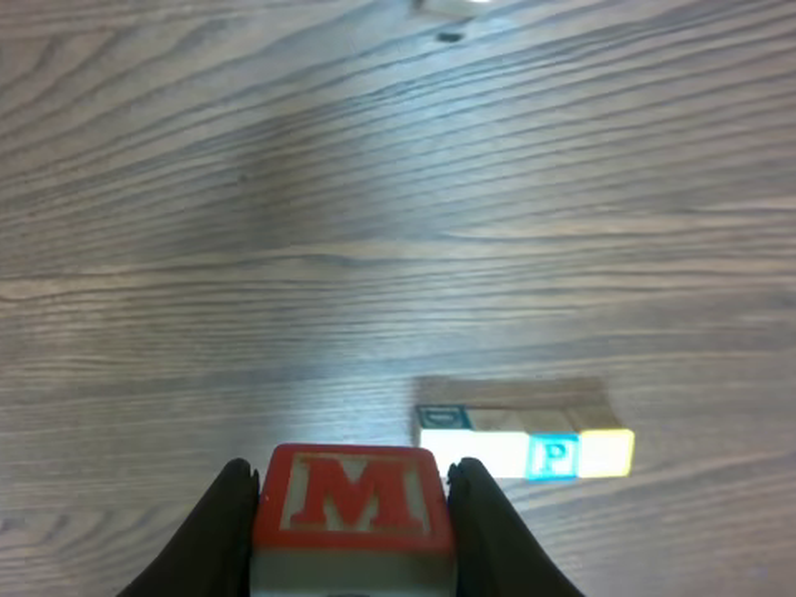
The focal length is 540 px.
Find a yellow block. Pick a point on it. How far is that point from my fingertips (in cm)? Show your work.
Where the fingertips would meet: at (340, 490), depth ≈ 9.5 cm
Yellow block: at (606, 445), depth ≈ 30.7 cm
Forward = object depth - fingertip depth = 30.7 - 9.5 = 21.2 cm
Right of the fingertips ≈ 15.0 cm
Down from the fingertips ≈ 4.9 cm
Straight-line distance = √(forward² + right² + down²) = √(21.2² + 15.0² + 4.9²) = 26.4 cm
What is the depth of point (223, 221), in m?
0.298
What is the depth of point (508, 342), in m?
0.320
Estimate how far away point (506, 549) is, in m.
0.064
